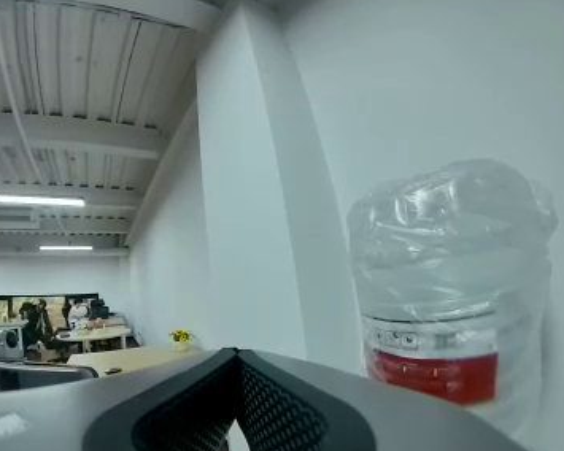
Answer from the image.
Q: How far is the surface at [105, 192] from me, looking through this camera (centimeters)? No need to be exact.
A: 321 cm.
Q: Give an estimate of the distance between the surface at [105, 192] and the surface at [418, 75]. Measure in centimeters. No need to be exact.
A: 413 cm.
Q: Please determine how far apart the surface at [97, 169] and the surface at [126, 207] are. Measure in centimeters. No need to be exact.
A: 87 cm.
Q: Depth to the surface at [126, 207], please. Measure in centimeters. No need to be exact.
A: 341 cm.
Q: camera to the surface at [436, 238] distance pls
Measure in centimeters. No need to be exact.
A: 23 cm.
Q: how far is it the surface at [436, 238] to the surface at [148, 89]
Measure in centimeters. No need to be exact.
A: 242 cm.
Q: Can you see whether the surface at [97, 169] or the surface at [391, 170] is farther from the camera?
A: The surface at [97, 169].
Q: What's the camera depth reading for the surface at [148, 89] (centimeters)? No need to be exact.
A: 181 cm.
